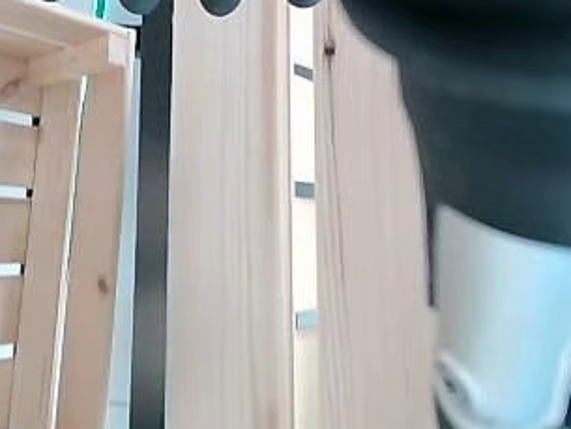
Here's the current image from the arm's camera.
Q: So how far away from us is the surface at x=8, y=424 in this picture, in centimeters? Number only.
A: 45.7
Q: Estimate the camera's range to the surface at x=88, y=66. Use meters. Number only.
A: 0.439
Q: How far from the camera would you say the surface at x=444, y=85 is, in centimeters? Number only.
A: 6.3
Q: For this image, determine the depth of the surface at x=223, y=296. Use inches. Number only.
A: 7.9
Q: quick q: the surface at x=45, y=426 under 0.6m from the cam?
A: yep
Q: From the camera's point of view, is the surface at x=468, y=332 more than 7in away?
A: nope
